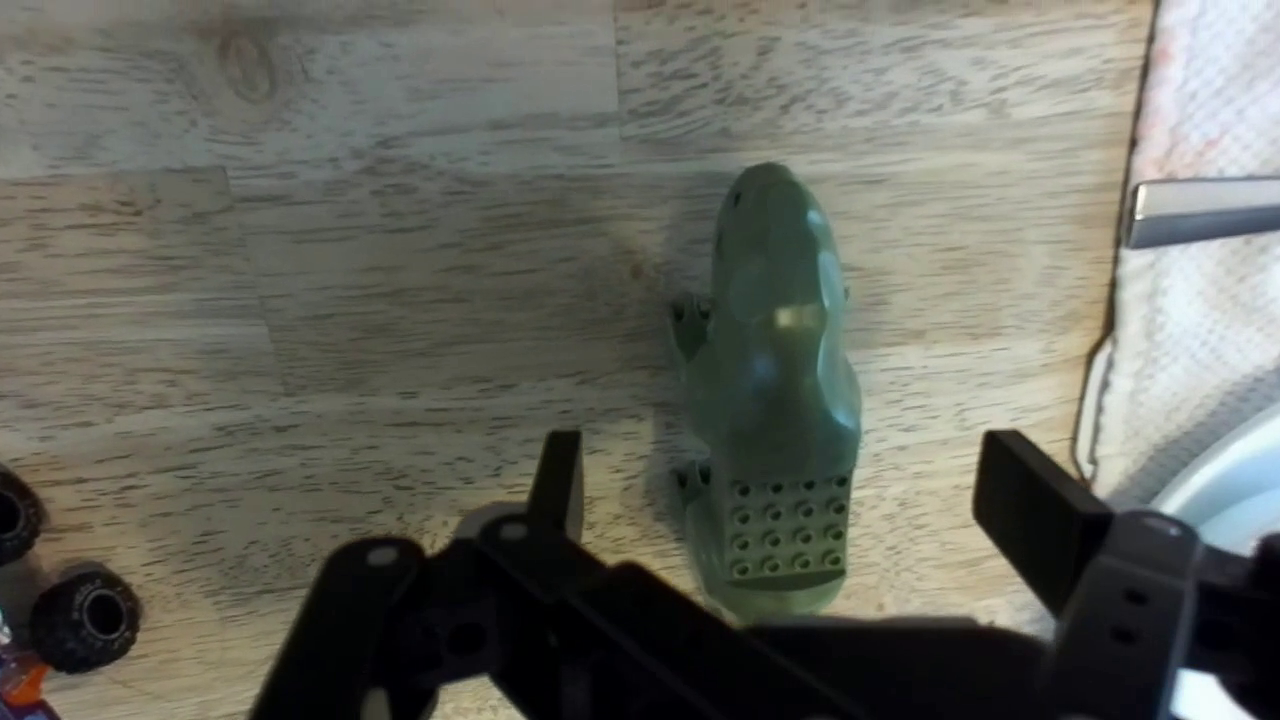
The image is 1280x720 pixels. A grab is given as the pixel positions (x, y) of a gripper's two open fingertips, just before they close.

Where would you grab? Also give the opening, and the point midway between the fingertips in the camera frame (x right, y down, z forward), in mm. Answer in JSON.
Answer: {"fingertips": [[637, 384], [872, 373]], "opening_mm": 61, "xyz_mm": [28, 4, 188]}

